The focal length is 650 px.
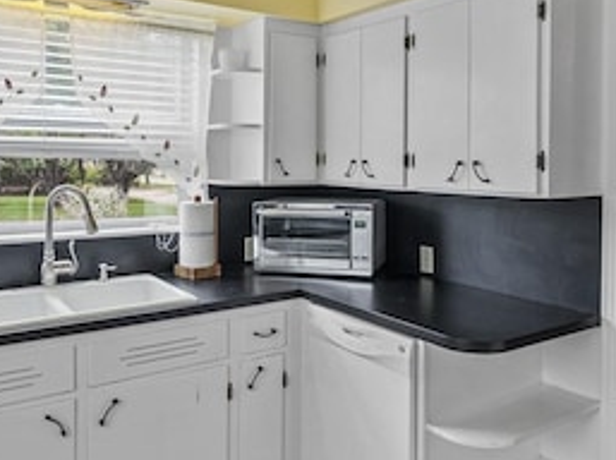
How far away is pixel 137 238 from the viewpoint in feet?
9.76

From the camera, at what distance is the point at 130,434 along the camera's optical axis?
2324 millimetres

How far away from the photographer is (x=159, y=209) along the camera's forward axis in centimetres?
315

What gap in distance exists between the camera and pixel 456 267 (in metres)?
2.87

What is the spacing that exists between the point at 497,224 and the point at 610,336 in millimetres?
630

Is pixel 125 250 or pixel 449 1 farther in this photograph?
pixel 125 250

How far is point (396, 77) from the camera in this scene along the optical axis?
2681 millimetres

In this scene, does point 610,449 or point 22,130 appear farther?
point 22,130

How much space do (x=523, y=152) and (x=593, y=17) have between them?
1.78 feet

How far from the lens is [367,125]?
2835mm

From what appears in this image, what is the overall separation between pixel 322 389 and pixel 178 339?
605 millimetres

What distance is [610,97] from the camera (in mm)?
2174

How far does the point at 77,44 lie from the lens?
108 inches

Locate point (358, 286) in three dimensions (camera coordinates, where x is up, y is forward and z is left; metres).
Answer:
(-0.23, 2.78, -0.22)

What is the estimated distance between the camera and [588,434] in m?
2.37

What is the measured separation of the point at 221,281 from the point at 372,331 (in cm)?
83

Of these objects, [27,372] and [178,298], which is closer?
[27,372]

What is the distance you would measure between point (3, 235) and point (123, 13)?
1071 mm

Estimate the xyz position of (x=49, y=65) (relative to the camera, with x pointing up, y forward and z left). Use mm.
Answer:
(701, 2702, 1082)

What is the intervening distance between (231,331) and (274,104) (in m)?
1.11

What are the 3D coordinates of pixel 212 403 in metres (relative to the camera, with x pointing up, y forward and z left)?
(-0.63, 2.48, 0.35)
